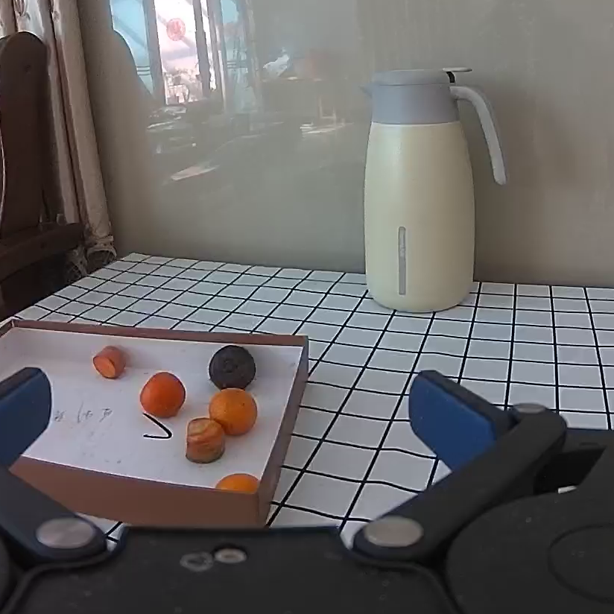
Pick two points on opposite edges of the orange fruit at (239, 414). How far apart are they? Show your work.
Actual span ≈ 4.0 cm
Edges: (216, 393), (252, 427)
Apparent span = sqrt((252 - 216)^2 + (427 - 393)^2) = 50 px
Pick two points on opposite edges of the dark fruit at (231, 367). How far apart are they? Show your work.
Actual span ≈ 4.2 cm
Edges: (209, 367), (255, 367)
Apparent span = 255 - 209 = 46 px
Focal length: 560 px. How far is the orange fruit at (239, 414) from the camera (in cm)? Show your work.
Depth = focal length * actual span / apparent span = 560 * 4.0 / 50 = 44.8 cm
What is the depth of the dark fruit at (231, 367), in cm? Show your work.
Depth = focal length * actual span / apparent span = 560 * 4.2 / 46 = 51.1 cm
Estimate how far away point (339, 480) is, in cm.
37.4
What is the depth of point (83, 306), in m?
0.740
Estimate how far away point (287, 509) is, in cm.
35.2
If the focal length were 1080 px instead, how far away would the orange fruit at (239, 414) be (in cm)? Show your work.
Depth = focal length * actual span / apparent span = 1080 * 4.0 / 50 = 86.4 cm
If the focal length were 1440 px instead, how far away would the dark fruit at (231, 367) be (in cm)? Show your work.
Depth = focal length * actual span / apparent span = 1440 * 4.2 / 46 = 131.5 cm
